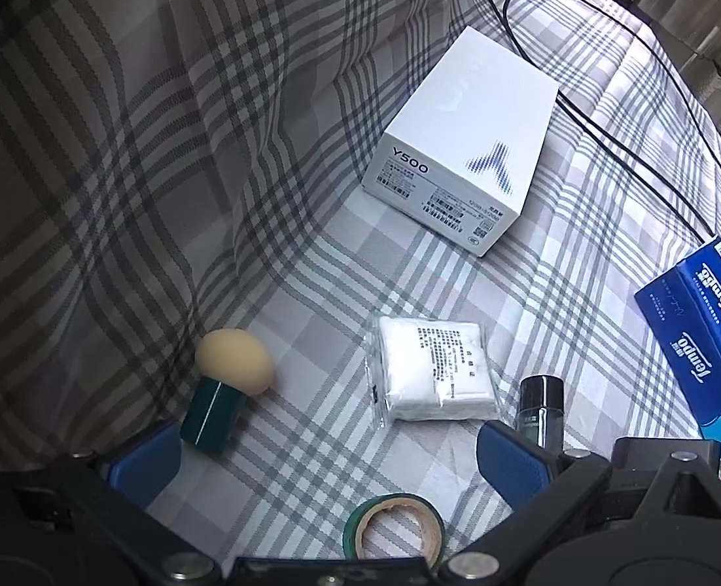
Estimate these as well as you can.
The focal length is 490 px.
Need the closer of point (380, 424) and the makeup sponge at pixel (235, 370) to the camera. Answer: I'd say the makeup sponge at pixel (235, 370).
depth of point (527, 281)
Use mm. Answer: I'd estimate 317 mm.
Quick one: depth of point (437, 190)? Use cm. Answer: I'd estimate 28.3 cm.
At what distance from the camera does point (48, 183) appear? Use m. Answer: It's about 0.125 m away.
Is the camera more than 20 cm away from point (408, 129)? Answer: yep
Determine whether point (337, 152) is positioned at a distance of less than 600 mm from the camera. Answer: yep
